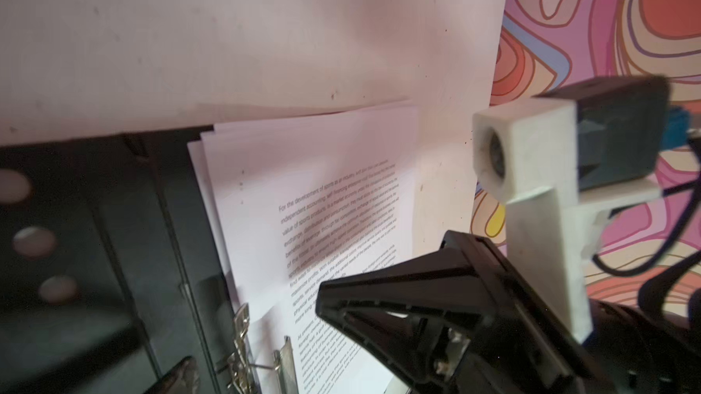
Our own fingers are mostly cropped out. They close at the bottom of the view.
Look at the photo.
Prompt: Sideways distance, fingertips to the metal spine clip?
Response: 4.6cm left

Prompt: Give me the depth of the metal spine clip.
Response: roughly 14.7cm

